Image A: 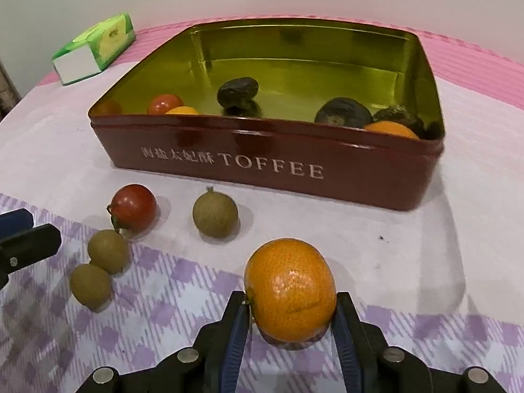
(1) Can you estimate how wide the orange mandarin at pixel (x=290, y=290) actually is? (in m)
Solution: 0.034 meters.
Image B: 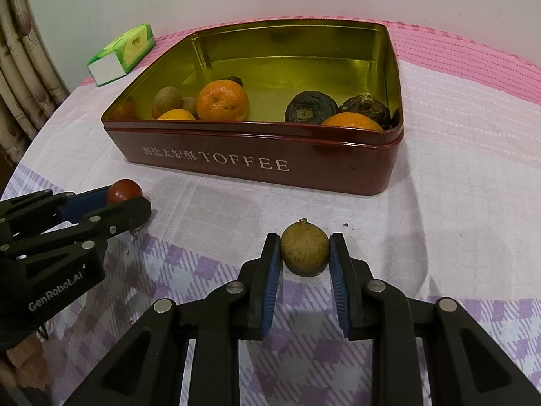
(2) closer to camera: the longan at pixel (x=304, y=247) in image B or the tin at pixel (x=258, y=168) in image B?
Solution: The longan.
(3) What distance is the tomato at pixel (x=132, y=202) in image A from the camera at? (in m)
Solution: 0.147 meters.
